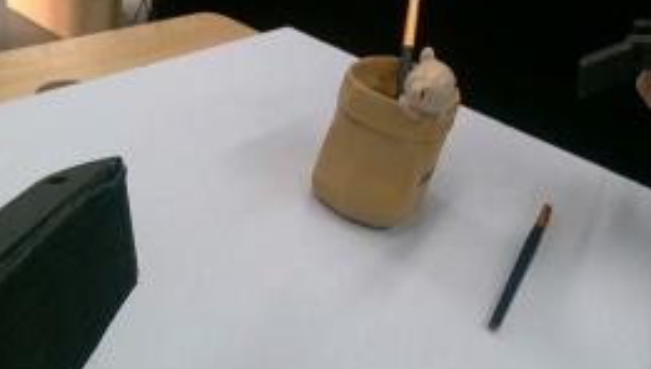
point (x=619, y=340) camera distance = 289 millimeters
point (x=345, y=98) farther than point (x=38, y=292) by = 232 millimeters
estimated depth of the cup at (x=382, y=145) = 292 millimeters
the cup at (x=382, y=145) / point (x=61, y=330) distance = 232 millimeters
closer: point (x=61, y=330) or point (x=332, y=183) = Point (x=61, y=330)
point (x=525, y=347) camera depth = 268 millimeters
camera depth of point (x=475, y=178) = 397 millimeters
